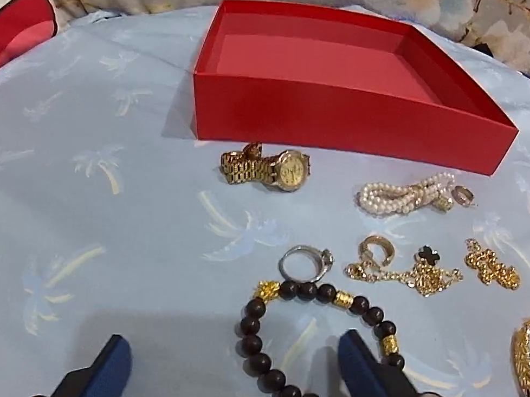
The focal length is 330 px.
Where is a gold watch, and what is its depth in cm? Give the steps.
Pixel: (287, 169)
Edge pixels: (221, 160), (309, 171)
Apparent size = √((309 − 221)² + (171 − 160)²) = 89 px
Physical size ≈ 4.9 cm
Distance = focal length × physical size ÷ apparent size = 330 × 4.9 ÷ 89 = 18.2 cm
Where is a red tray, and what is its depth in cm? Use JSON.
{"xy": [290, 96], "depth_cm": 18.0}
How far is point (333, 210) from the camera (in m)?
0.173
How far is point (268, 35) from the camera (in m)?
0.344
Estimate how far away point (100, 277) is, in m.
0.141
